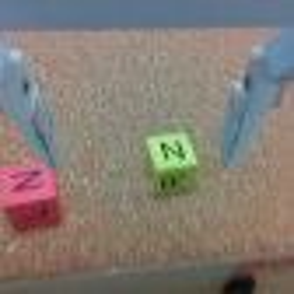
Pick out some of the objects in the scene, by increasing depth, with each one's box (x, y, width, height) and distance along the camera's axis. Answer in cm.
1. red letter cube: [4, 164, 56, 67]; 25.9 cm
2. yellow-green letter cube: [144, 133, 56, 63]; 28.5 cm

